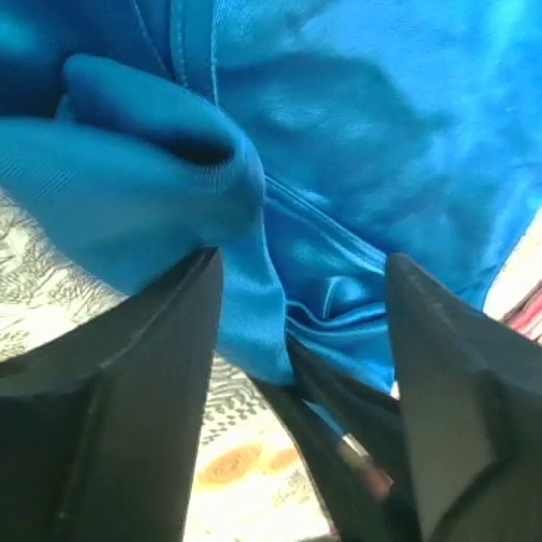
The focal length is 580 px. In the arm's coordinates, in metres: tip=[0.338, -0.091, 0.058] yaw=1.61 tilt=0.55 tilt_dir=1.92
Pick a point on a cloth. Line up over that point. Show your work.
Cloth: pixel (201, 5)
Spot straight below the gripper: (265, 218)
Gap right in the image ≈ -0.006 m
Gap up in the image ≈ 0.058 m
Image right, in the arm's axes = (cos(yaw), sin(yaw)) = (cos(1.61), sin(1.61)) = (-0.039, 0.999)
Image up, in the arm's axes = (-sin(yaw), cos(yaw)) = (-0.999, -0.039)
Move = gap right × image right + gap up × image up = -0.006 × (-0.039, 0.999) + 0.058 × (-0.999, -0.039) = (-0.058, -0.008) m
Goal = tip + move = (0.338, -0.091) + (-0.058, -0.008) = (0.280, -0.099) m
Distance to move = √((-0.058)² + (-0.008)²) = 0.059 m
Already lined up (within 0.02 m)? 0.059 ≥ 0.02, so no
